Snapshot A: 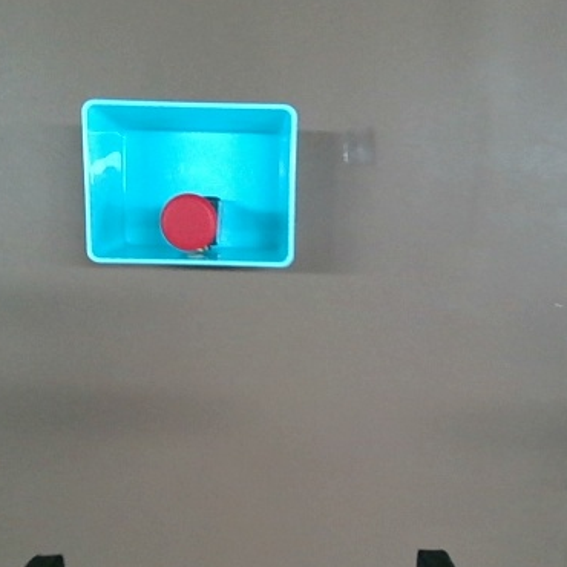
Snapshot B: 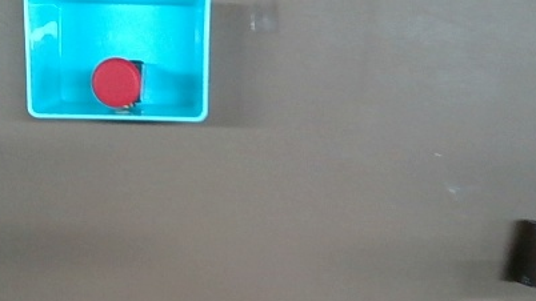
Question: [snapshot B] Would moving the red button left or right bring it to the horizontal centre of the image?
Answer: right

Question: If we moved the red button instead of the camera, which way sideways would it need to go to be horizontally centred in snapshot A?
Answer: right

